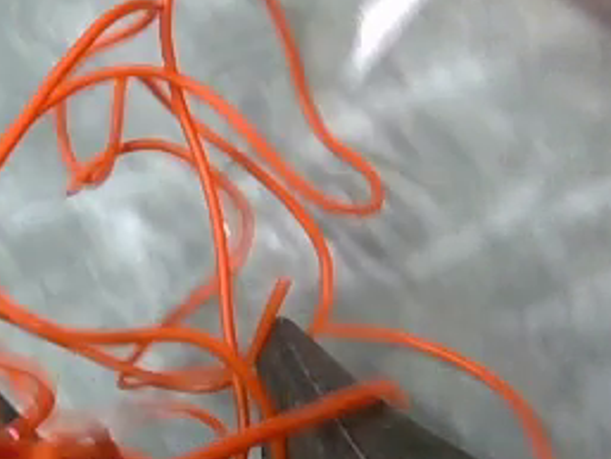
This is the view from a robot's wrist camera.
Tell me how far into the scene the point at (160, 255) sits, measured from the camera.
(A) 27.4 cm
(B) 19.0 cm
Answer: B
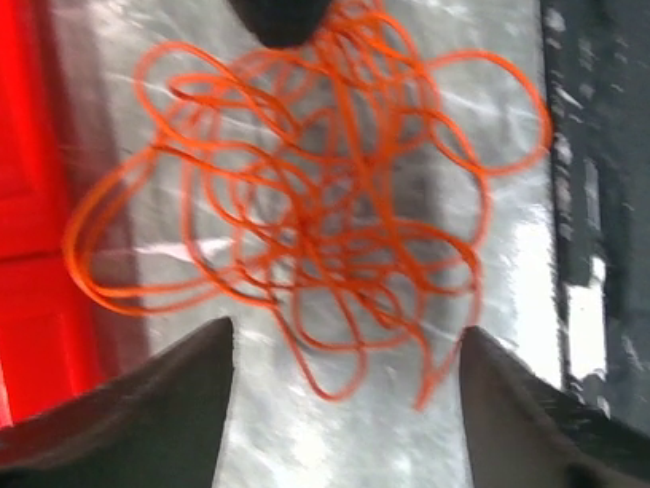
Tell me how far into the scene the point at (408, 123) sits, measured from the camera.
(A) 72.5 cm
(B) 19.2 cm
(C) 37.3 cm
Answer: B
